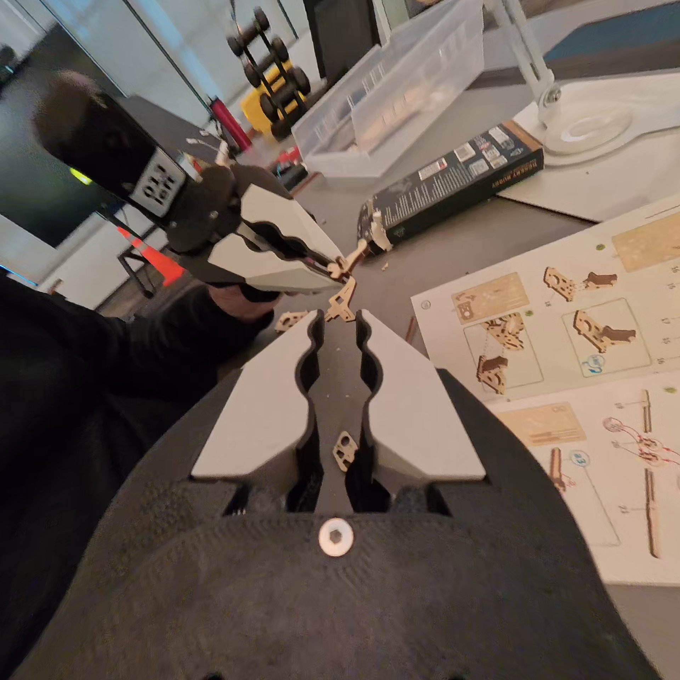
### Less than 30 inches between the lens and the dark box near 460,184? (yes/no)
Yes

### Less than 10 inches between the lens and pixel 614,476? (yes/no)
Yes

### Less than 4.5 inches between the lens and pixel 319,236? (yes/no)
No

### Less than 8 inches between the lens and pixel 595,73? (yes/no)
No

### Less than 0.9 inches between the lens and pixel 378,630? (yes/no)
No

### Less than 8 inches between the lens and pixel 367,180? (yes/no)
No

